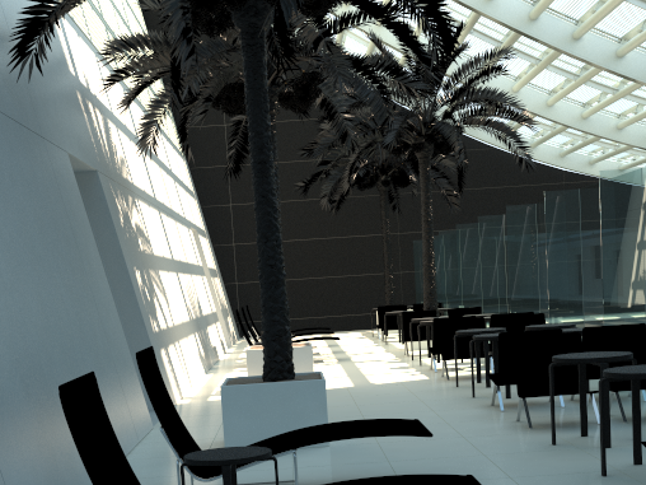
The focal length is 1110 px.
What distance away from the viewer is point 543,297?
1874 cm

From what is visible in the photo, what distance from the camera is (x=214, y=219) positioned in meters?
35.6

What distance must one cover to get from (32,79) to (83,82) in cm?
419

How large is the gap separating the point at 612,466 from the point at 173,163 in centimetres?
2221

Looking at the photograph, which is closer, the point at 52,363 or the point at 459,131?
the point at 52,363

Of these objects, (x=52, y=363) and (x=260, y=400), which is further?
(x=260, y=400)

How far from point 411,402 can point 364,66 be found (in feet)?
17.2

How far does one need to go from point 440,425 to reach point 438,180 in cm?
2133

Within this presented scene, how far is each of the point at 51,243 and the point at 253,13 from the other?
2925mm

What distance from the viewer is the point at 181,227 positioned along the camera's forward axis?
25.7 meters

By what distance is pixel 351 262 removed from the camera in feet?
117

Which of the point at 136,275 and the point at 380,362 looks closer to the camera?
the point at 136,275

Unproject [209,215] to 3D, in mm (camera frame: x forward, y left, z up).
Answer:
(35653, 3607, 800)

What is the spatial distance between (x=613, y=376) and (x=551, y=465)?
1.09 metres

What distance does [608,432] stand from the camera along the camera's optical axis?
9300 millimetres

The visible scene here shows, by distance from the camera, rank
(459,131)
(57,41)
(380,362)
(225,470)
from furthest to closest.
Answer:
(459,131) → (380,362) → (57,41) → (225,470)

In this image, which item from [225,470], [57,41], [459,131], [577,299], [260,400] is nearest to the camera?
[225,470]

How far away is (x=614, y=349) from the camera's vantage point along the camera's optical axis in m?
11.4

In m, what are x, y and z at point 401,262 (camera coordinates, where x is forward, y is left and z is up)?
(35.78, -2.49, -0.68)

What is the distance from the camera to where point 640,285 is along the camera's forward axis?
13387mm

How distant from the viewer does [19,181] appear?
980 cm

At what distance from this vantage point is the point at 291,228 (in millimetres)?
35703

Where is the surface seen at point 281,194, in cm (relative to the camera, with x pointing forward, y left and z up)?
(3576, 131, 147)
